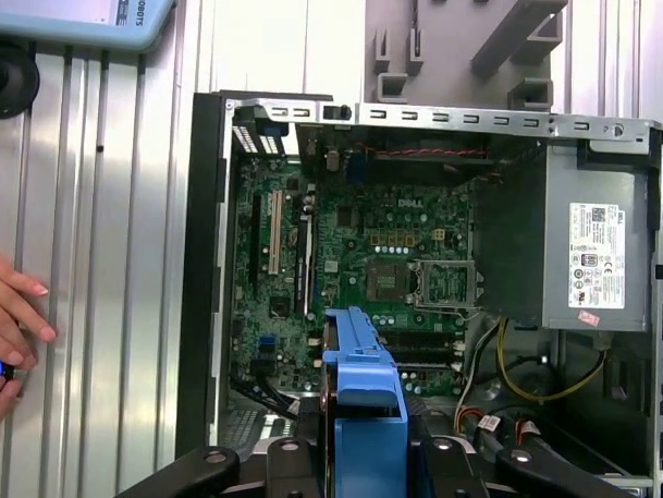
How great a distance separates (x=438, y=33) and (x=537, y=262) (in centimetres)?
29.2

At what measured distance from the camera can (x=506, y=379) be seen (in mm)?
423

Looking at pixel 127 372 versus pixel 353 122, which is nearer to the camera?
pixel 353 122

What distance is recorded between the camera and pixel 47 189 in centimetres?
46.6

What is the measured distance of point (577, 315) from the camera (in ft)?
1.039

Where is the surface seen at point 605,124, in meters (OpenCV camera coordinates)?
(0.199, -0.090, 0.310)

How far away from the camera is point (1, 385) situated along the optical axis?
1.398 feet

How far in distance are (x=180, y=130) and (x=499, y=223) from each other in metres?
0.348

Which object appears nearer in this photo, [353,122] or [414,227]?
[353,122]

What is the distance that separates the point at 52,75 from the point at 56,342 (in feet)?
0.960

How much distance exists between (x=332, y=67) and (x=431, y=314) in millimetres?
292

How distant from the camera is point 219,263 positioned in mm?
299

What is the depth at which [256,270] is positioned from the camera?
0.447 metres

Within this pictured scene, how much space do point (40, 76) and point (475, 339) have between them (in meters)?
0.556

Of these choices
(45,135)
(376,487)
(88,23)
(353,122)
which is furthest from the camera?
(45,135)

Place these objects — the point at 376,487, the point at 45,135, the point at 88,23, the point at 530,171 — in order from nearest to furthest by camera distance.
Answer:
the point at 376,487
the point at 530,171
the point at 88,23
the point at 45,135

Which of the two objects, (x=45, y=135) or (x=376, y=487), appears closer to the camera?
(x=376, y=487)

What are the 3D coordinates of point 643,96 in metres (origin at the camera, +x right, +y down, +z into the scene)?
(0.357, -0.174, 0.489)

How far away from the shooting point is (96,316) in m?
0.463

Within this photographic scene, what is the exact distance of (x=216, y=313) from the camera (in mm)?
298

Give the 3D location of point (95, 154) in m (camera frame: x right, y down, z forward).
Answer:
(-0.260, -0.104, 0.471)

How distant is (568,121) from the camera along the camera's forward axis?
309mm

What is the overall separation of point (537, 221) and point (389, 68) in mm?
244
